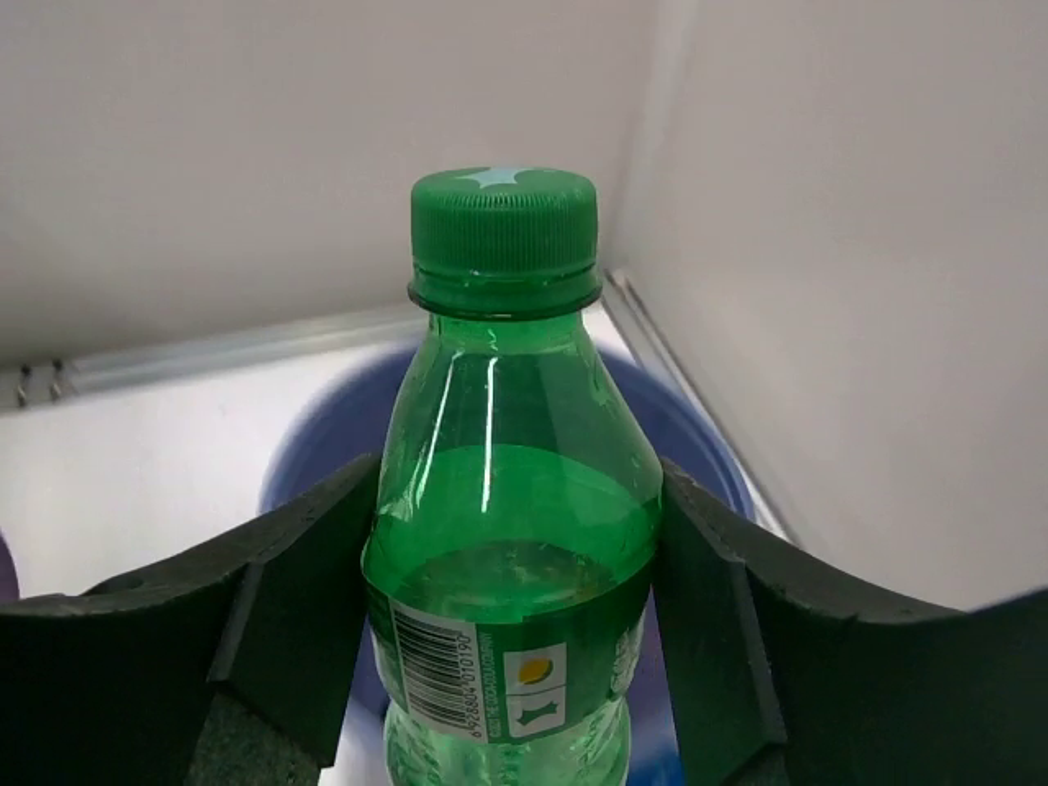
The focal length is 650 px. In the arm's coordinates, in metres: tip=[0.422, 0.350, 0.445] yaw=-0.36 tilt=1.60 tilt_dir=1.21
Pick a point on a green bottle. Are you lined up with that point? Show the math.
Green bottle: at (514, 492)
Going straight down, the gripper lands at: (513, 470)
Gap right in the image: about -0.002 m
Gap up in the image: about -0.028 m
Image right, in the arm's axes = (cos(yaw), sin(yaw)) = (cos(-0.36), sin(-0.36)) = (0.936, -0.352)
Image up, in the arm's axes = (-sin(yaw), cos(yaw)) = (0.352, 0.936)
Move = gap right * image right + gap up * image up = -0.002 * (0.936, -0.352) + (-0.028) * (0.352, 0.936) = (-0.012, -0.026) m
Target = tip + move = (0.422, 0.350) + (-0.012, -0.026) = (0.410, 0.324) m
Distance to move = sqrt((-0.012)^2 + (-0.026)^2) = 0.029 m
Lined up (within 0.02 m)? 0.029 >= 0.02, so no
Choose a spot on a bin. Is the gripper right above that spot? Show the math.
Bin: at (305, 451)
Going straight down, the gripper lands at: (513, 470)
Gap right in the image: about -0.095 m
Gap up in the image: about 0.110 m
Image right, in the arm's axes = (cos(yaw), sin(yaw)) = (cos(-0.36), sin(-0.36)) = (0.936, -0.352)
Image up, in the arm's axes = (-sin(yaw), cos(yaw)) = (0.352, 0.936)
Move = gap right * image right + gap up * image up = -0.095 * (0.936, -0.352) + 0.110 * (0.352, 0.936) = (-0.050, 0.136) m
Target = tip + move = (0.422, 0.350) + (-0.050, 0.136) = (0.372, 0.486) m
Distance to move = sqrt((-0.050)^2 + 0.136^2) = 0.145 m
Lined up (within 0.02 m)? 0.145 >= 0.02, so no
